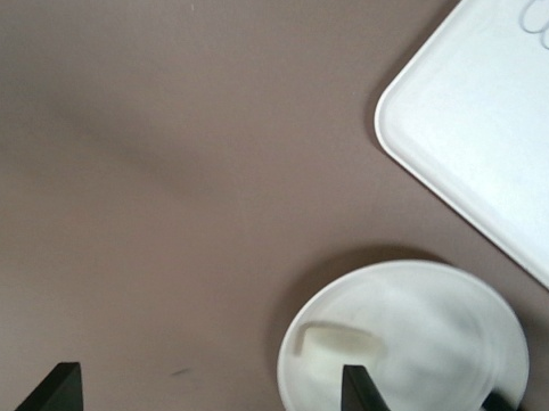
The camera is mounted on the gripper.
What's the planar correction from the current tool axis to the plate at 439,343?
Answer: right 181 millimetres and down 59 millimetres
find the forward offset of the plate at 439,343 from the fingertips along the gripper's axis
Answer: 207 millimetres
